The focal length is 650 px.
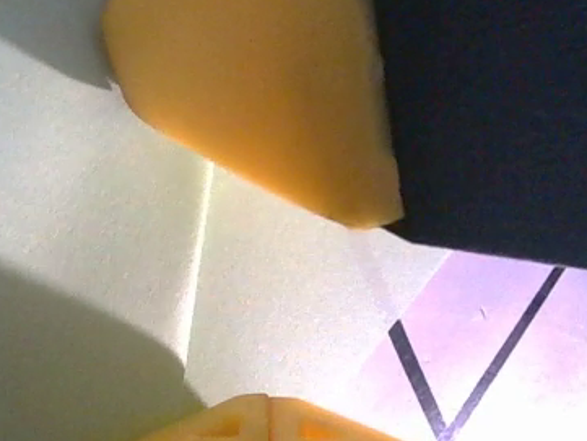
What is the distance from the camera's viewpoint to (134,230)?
83 millimetres

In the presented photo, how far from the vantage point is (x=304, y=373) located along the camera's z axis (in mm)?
105

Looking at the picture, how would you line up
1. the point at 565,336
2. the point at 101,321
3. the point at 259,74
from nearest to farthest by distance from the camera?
the point at 259,74
the point at 101,321
the point at 565,336

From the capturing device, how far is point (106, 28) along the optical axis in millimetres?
74

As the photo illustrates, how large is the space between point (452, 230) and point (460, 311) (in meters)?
0.078

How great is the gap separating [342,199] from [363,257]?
0.054 metres

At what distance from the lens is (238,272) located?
0.311 feet

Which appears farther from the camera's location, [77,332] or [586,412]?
[586,412]

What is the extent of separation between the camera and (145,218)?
8.4 centimetres

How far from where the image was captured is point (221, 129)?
6.8 cm

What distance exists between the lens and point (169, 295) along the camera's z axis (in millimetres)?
87

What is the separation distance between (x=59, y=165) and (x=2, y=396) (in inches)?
1.08

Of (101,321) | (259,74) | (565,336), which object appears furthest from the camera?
(565,336)

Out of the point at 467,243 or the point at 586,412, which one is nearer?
the point at 467,243

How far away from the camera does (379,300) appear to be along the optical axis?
4.63 inches

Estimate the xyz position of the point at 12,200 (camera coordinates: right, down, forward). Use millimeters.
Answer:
(-32, -2, 72)

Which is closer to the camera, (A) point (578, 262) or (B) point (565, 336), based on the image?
(A) point (578, 262)

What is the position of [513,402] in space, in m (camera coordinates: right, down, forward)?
(0.050, 0.042, 0.151)

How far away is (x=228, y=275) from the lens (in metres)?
0.094

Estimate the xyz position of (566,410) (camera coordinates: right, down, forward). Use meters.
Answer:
(0.070, 0.049, 0.170)

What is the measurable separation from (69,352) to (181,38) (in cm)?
4.0
